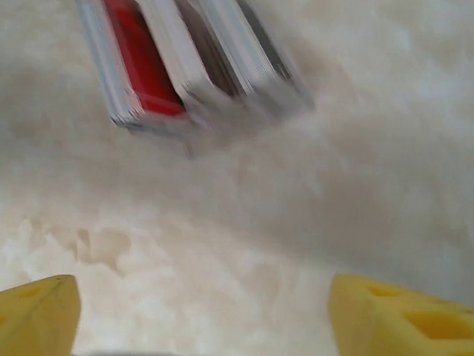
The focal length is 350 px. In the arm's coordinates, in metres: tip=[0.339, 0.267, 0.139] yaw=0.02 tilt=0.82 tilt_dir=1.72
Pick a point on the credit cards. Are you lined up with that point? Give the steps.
Credit cards: at (184, 59)
Going straight down, the gripper lands at: (233, 291)
Error right in the picture ≈ -0.017 m
Error up in the picture ≈ 0.117 m
Picture right, in the arm's axes = (cos(yaw), sin(yaw)) = (cos(0.02), sin(0.02)) = (1.000, 0.020)
Picture up, in the arm's axes = (-sin(yaw), cos(yaw)) = (-0.020, 1.000)
Move = error right * picture right + error up * picture up = -0.017 * (1.000, 0.020) + 0.117 * (-0.020, 1.000) = (-0.019, 0.117) m
Target = tip + move = (0.339, 0.267) + (-0.019, 0.117) = (0.320, 0.384) m
Length of the move = sqrt((-0.019)^2 + 0.117^2) = 0.119 m
Lined up (within 0.02 m)? 0.119 >= 0.02, so no
